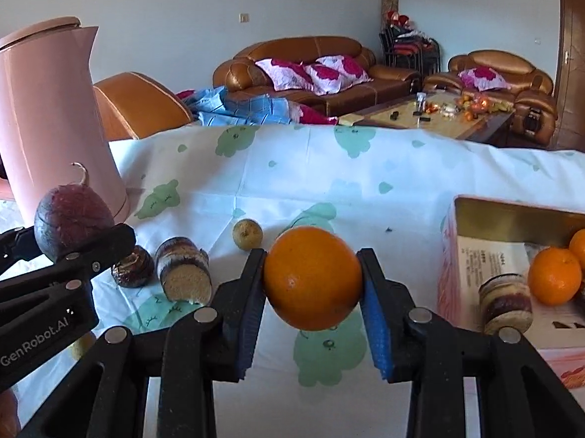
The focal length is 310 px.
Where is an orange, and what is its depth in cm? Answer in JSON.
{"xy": [312, 271], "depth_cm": 9.5}
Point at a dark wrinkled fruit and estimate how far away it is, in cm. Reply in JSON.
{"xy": [69, 213], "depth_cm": 12.0}
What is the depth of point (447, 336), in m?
0.06
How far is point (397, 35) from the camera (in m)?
3.72
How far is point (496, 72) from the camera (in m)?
2.88
